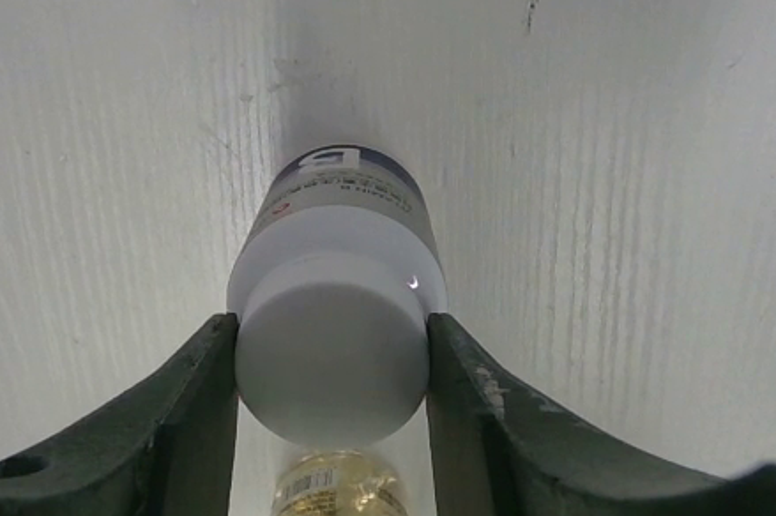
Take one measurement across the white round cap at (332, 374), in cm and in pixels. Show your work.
Actual size ~ 3.9 cm
Opposite edges: (332, 253), (332, 446)
Size in pixels = 446 - 253 = 193 px
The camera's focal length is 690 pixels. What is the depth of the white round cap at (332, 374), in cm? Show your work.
Distance from the camera = focal length * actual size / size in pixels = 690 * 3.9 / 193 = 13.9 cm
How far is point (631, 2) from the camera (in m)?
0.187
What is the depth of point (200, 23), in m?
0.194
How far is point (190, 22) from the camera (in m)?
0.194
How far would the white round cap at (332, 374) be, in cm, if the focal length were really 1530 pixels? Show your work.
Distance from the camera = focal length * actual size / size in pixels = 1530 * 3.9 / 193 = 30.9 cm
